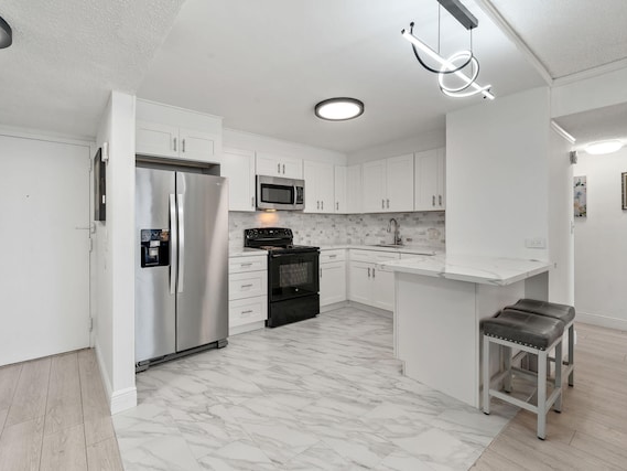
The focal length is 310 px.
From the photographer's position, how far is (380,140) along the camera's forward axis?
450 cm

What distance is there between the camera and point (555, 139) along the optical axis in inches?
115

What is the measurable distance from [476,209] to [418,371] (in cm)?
166

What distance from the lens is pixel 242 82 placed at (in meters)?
2.60

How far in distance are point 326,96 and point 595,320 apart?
426 centimetres

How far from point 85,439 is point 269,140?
3600 mm

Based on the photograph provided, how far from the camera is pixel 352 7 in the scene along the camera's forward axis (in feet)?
5.79

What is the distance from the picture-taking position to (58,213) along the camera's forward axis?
10.1 ft

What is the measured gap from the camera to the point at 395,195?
4.52 m

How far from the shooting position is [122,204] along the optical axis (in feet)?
6.98

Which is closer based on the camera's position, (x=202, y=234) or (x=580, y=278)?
(x=202, y=234)

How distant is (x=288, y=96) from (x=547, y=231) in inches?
101

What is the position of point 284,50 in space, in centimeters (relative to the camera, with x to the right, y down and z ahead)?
(-20, -127, 215)

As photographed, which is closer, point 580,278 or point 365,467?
point 365,467

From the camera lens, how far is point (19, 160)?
9.42 ft

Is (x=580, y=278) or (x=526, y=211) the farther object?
(x=580, y=278)

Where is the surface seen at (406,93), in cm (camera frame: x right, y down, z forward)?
(84, -129, 288)

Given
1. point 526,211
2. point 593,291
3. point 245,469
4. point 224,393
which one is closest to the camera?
point 245,469

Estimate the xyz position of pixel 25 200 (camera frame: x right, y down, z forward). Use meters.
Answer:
(-2.75, -0.34, 2.91)

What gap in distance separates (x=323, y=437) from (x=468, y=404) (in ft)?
3.55

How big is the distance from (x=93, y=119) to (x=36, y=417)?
2313 mm

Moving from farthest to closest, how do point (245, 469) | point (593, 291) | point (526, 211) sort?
point (593, 291) > point (526, 211) > point (245, 469)

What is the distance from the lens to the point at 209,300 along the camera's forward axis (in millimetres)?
3077
